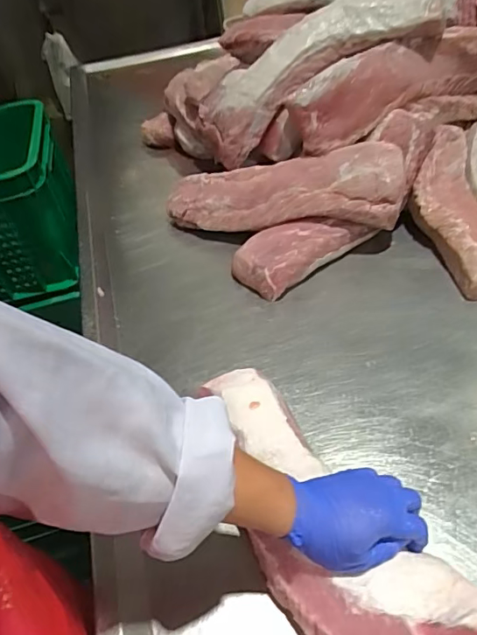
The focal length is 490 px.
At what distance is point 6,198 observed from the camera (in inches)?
33.22

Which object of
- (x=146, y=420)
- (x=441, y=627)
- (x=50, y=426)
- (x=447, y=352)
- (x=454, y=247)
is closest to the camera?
(x=50, y=426)

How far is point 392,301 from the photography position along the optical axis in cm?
80.4

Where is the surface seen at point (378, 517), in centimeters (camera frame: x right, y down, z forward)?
(12.6, 18.0, 43.1)

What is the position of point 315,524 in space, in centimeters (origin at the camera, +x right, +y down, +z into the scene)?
(6.8, 18.1, 42.3)

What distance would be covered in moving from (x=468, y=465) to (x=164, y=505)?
1.242 ft

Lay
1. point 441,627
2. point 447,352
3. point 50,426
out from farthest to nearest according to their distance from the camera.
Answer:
point 447,352, point 441,627, point 50,426

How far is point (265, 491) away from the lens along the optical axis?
15.84 inches

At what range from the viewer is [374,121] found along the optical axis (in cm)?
87.8

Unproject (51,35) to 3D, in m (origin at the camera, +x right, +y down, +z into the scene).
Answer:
(-0.752, -1.135, 2.015)

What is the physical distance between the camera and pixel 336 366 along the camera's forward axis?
701mm

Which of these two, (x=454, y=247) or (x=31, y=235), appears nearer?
(x=454, y=247)

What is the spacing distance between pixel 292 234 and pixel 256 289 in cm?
11.9

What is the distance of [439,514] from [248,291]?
46.5 cm

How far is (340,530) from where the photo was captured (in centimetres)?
42.1

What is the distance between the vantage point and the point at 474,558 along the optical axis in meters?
0.49

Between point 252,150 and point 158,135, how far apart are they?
0.46 metres

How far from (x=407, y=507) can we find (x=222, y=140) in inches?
27.82

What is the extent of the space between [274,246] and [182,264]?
0.20m

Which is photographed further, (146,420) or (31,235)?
(31,235)

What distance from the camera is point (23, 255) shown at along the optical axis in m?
0.93

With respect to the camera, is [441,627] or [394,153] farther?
[394,153]

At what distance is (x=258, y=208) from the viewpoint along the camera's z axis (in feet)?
2.96
